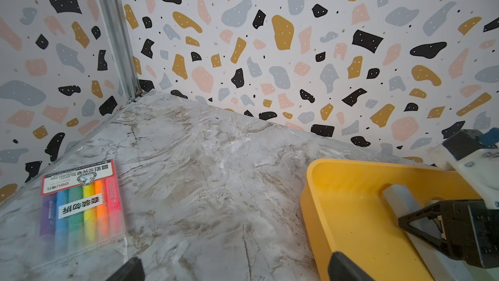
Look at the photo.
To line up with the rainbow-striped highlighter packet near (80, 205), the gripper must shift left.
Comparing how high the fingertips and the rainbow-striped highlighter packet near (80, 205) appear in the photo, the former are lower.
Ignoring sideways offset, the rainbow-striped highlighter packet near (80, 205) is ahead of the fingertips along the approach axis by 135 millimeters.
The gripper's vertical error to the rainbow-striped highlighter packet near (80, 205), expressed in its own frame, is 75 millimeters down.
